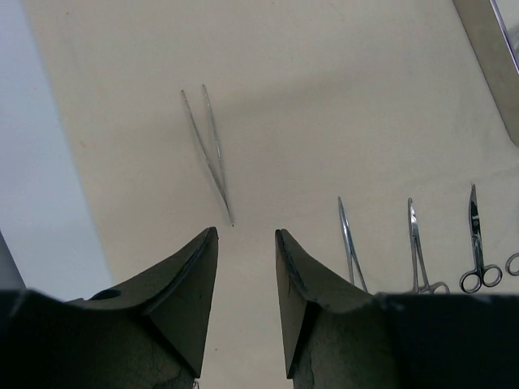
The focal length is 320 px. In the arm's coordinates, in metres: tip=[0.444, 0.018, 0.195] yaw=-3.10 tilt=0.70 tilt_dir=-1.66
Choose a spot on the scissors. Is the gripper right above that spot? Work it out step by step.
Scissors: pixel (480, 271)
Where the gripper would land: (236, 182)
Gap right in the picture ≈ 0.287 m
Gap up in the picture ≈ -0.110 m
Picture right, in the arm's axes = (cos(yaw), sin(yaw)) = (cos(-3.10), sin(-3.10)) = (-0.999, -0.042)
Picture up, in the arm's axes = (-sin(yaw), cos(yaw)) = (0.042, -0.999)
Move = gap right · picture right + gap up · picture up = 0.287 · (-0.999, -0.042) + (-0.110) · (0.042, -0.999) = (-0.291, 0.098) m
New position = tip + move = (0.444, 0.018) + (-0.291, 0.098) = (0.153, 0.116) m
Length of the move = √((-0.291)² + 0.098²) = 0.307 m
Lined up (within 0.02 m)? 0.307 ≥ 0.02, so no
